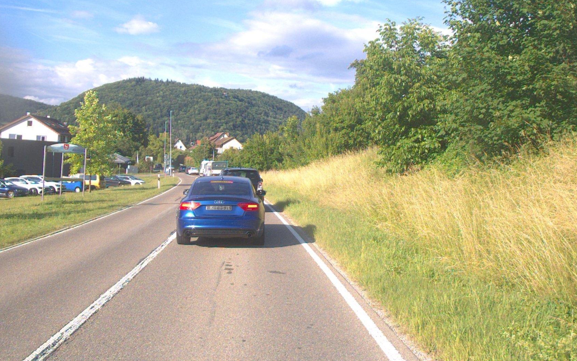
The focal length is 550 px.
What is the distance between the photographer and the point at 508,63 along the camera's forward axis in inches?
571

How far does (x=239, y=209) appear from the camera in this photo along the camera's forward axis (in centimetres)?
1065

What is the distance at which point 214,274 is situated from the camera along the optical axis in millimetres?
8172

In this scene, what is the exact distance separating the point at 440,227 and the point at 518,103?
5.56 meters

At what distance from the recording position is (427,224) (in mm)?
10826

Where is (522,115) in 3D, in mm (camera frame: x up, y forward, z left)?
(1515, 13740, -5760)

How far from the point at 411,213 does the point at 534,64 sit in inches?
210

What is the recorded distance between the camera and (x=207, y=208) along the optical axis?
10379 mm

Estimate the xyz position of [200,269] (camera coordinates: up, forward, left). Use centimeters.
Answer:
(-131, 862, 137)

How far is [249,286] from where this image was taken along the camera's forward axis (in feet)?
24.3

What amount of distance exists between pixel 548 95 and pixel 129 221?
12190 mm

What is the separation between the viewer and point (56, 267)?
334 inches

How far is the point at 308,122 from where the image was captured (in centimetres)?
5107

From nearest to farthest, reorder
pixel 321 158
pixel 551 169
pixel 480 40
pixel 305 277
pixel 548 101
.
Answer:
1. pixel 305 277
2. pixel 551 169
3. pixel 548 101
4. pixel 480 40
5. pixel 321 158

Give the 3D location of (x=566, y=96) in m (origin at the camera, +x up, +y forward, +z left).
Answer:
(2.14, 15.00, -7.46)

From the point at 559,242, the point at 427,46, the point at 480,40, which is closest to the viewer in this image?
the point at 559,242

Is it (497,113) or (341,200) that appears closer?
(497,113)

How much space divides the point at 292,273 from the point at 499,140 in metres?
8.48

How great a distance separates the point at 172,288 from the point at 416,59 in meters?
17.5

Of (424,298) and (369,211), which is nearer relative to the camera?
(424,298)

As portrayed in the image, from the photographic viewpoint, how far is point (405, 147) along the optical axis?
22.2 meters

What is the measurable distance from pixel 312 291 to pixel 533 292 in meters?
2.68

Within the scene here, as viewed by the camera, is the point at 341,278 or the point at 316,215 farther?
the point at 316,215
